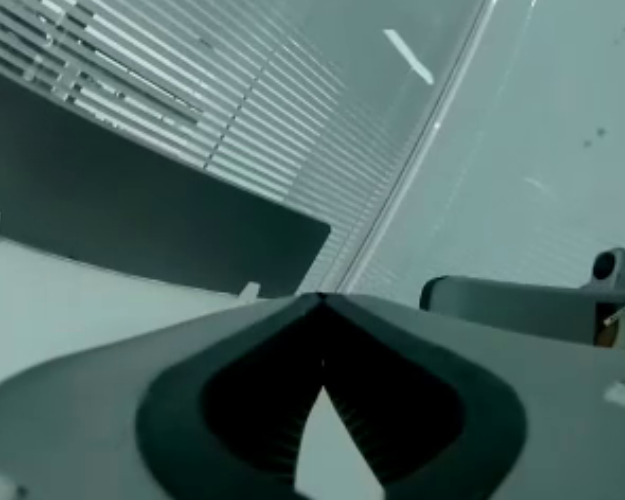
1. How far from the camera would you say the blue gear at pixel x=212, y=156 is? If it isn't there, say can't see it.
can't see it
2. How far are point x=378, y=149 and the dark panel at pixel x=121, y=187 from each other? If it isn't there, say can't see it.
66.5 centimetres
